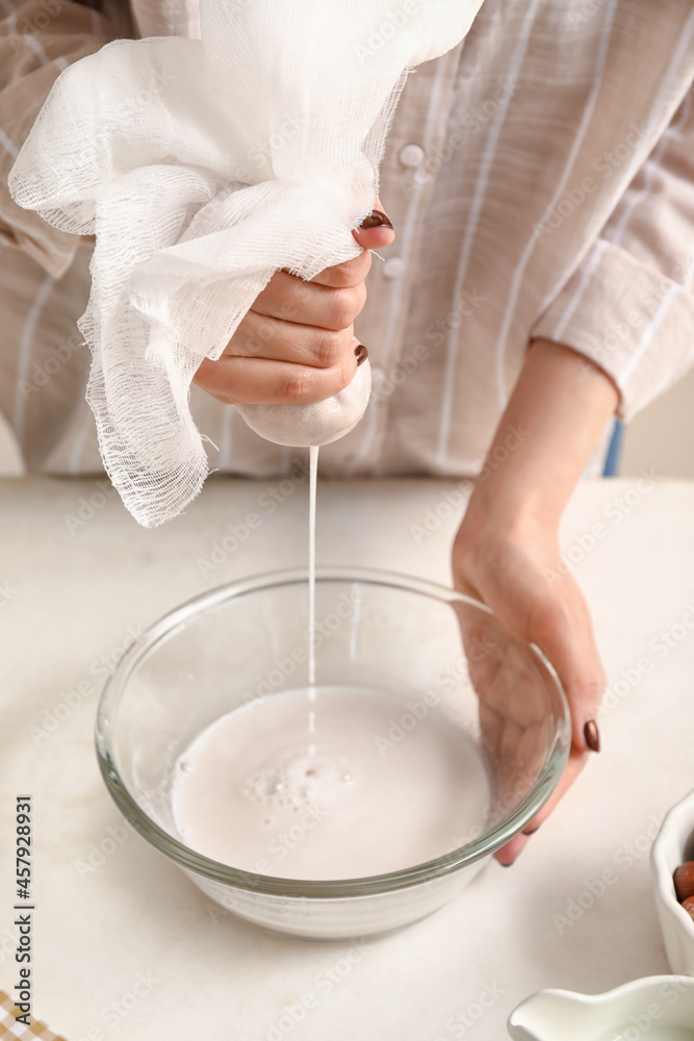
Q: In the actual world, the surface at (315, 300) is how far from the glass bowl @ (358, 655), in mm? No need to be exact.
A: Estimated: 246 mm.
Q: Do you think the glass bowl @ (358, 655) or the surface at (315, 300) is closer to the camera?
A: The surface at (315, 300) is closest.
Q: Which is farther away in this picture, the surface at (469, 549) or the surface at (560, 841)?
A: That's the surface at (469, 549).
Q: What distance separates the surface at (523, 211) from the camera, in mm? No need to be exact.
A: Around 855 mm.
